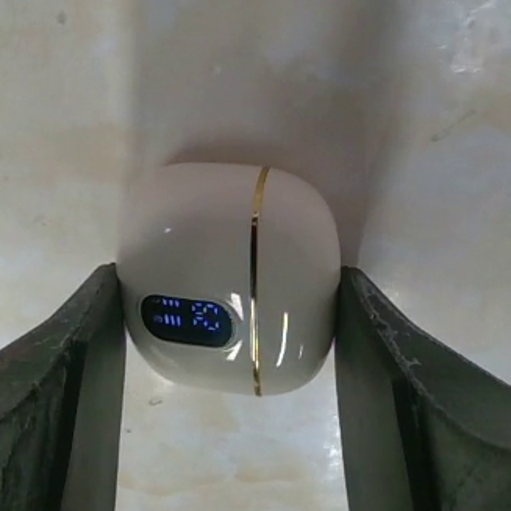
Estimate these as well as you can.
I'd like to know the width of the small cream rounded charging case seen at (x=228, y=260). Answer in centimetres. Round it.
That'd be about 4 centimetres.
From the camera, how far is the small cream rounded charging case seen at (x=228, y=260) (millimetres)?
The camera is 125 millimetres from the small cream rounded charging case seen at (x=228, y=260).
